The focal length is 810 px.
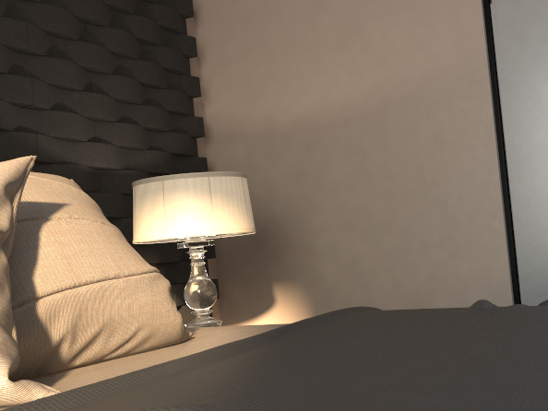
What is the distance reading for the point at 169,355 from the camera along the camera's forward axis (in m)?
1.52

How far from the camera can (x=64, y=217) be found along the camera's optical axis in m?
1.53

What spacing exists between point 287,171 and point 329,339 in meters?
2.69

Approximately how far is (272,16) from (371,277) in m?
1.39

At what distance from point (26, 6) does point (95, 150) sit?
1.92 feet

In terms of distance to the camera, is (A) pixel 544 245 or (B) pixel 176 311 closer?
(B) pixel 176 311

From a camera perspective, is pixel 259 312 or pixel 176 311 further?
pixel 259 312

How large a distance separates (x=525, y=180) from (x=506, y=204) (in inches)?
5.4

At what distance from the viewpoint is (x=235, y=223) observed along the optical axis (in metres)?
2.96

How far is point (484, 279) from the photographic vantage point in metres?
3.57

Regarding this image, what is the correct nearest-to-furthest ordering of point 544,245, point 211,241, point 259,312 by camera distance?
point 211,241
point 544,245
point 259,312

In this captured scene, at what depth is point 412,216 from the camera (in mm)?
3721

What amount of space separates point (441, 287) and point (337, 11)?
1.41 metres

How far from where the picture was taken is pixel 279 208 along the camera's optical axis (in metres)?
4.02

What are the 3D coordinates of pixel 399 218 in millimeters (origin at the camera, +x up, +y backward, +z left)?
(-62, -3751, -583)

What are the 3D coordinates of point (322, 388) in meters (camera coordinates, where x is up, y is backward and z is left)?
(-0.21, -0.91, -0.05)

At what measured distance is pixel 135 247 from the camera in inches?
136

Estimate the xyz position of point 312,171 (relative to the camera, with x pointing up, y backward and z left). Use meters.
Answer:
(0.16, -3.95, -0.19)

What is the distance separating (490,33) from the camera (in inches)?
142

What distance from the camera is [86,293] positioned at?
144 centimetres

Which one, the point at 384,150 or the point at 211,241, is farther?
the point at 384,150

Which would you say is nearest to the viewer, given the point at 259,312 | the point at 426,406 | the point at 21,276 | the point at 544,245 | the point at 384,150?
the point at 426,406

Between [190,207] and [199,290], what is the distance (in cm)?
34
